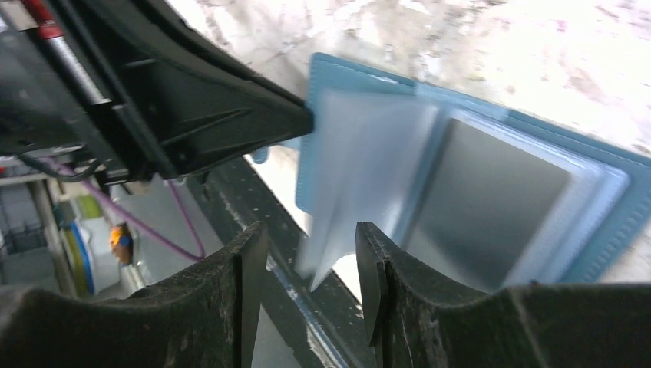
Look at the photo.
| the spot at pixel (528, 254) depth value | 0.134 meters |
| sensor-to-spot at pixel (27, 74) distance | 0.138 meters |
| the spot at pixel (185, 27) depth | 0.167 meters |
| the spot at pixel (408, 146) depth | 0.165 meters |
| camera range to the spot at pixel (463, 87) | 0.151 meters |
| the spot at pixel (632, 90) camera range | 0.111 meters |
